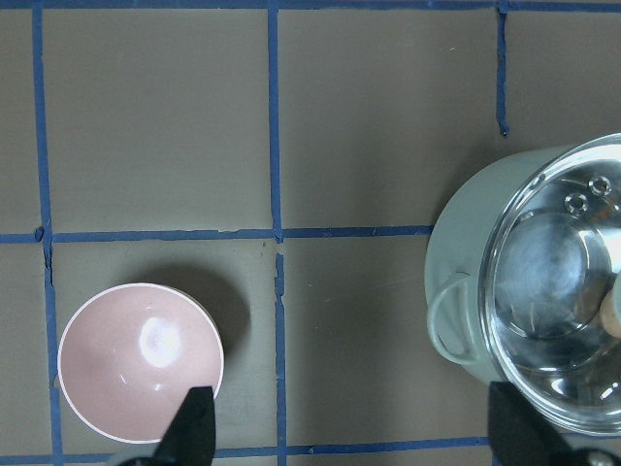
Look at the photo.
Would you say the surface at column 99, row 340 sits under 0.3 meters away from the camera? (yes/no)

No

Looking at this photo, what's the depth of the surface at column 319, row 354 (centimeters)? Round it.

It's roughly 49 centimeters from the lens.

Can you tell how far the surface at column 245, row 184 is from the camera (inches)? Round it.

It's roughly 19 inches from the lens.

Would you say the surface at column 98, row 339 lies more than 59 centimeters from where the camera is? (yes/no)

No

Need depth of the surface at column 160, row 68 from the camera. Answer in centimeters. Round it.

Approximately 47 centimeters.

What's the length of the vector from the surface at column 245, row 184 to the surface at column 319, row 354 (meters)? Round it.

Best guess: 0.20 meters.

